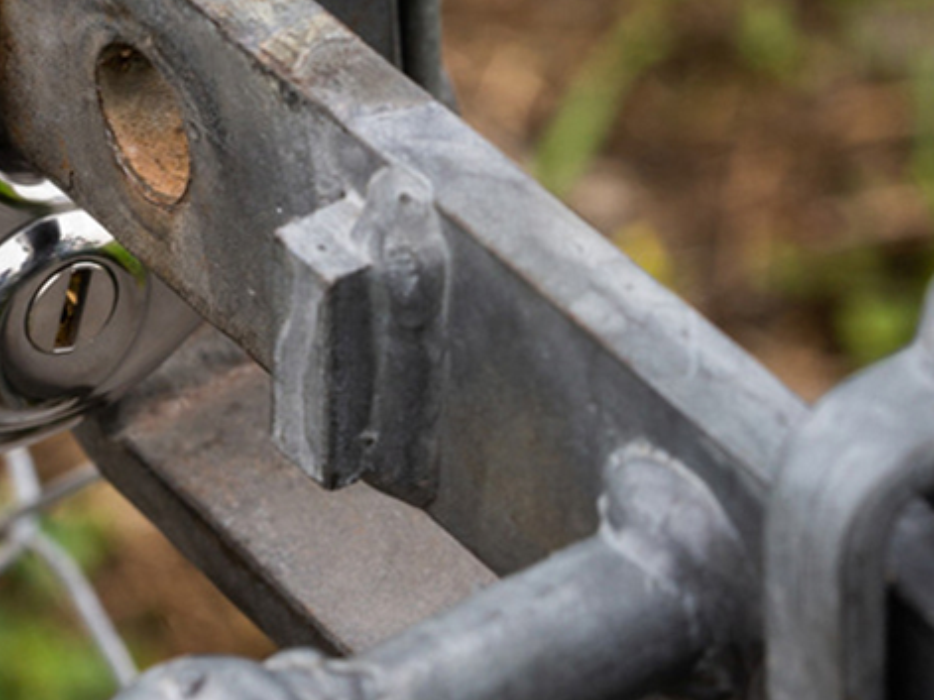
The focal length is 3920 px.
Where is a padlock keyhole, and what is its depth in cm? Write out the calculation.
Pixel: (72, 308)
Opposite edges: (36, 346), (108, 270)
Apparent span = √((108 - 36)² + (346 - 270)²) = 105 px
True span ≈ 1.3 cm
Distance from the camera = focal length × true span / apparent span = 3920 × 1.3 / 105 = 48.5 cm
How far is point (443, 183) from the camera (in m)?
0.400
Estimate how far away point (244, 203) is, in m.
0.427
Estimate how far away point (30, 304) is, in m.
0.485
